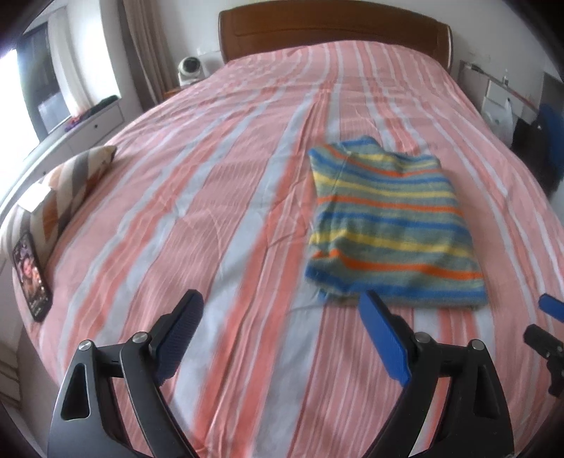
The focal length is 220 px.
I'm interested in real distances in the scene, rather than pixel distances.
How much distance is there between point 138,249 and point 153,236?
25 millimetres

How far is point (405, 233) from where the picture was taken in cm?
19.2

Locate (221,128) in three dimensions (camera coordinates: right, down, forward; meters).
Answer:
(-0.129, -0.231, 0.422)

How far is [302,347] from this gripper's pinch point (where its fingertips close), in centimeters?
5.4

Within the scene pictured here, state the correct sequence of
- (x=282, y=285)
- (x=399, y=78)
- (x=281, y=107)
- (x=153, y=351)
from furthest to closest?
1. (x=399, y=78)
2. (x=281, y=107)
3. (x=282, y=285)
4. (x=153, y=351)

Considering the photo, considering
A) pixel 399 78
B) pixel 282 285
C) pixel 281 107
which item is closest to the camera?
pixel 282 285

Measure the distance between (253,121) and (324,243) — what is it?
36.6cm

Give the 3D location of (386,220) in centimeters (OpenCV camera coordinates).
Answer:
(10.8, -1.5, 20.6)

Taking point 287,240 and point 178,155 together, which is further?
point 178,155

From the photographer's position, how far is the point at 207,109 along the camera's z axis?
1.817 ft

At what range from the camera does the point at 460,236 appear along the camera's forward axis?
0.18 m

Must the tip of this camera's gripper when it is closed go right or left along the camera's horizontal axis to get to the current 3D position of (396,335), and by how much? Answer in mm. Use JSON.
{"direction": "right", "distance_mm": 46}

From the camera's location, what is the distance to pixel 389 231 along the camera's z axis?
0.19 meters

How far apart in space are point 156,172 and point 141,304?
0.790 ft

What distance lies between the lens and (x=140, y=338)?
0.07 metres

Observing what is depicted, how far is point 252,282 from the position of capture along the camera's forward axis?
18.5cm

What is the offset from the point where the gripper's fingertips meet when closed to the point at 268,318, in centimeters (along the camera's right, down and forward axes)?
(-0.9, 3.1, 3.3)

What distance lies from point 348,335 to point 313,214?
0.406 ft

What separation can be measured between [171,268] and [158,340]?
146 mm

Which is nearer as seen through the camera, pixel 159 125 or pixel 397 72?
pixel 159 125

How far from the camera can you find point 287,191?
257mm

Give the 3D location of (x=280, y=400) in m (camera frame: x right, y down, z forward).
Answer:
(-0.001, 0.117, 0.122)

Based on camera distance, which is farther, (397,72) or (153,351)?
(397,72)

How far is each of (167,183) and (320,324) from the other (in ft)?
0.94

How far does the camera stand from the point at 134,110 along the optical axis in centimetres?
146.0

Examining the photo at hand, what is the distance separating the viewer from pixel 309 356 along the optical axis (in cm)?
14.2

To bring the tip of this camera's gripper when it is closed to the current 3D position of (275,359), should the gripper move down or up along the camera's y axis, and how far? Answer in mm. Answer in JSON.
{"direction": "down", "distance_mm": 58}
